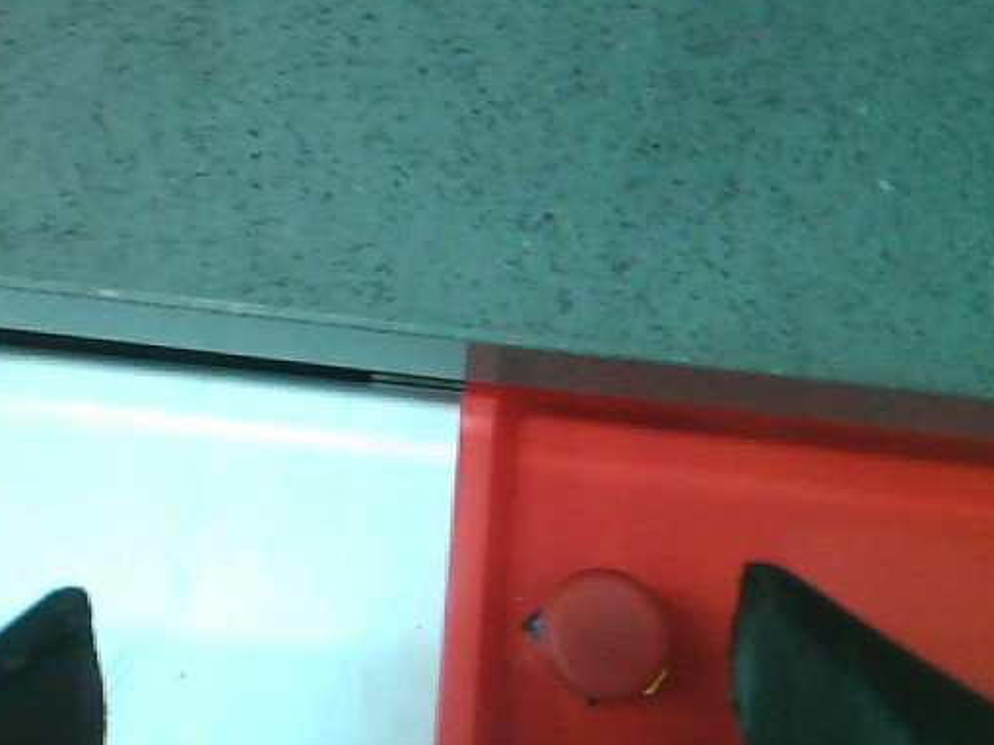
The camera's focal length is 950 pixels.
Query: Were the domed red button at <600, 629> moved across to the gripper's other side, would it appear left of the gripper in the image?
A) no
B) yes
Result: B)
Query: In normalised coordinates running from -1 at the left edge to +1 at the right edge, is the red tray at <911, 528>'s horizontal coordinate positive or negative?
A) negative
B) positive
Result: B)
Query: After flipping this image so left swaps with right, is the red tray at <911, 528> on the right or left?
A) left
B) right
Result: A)
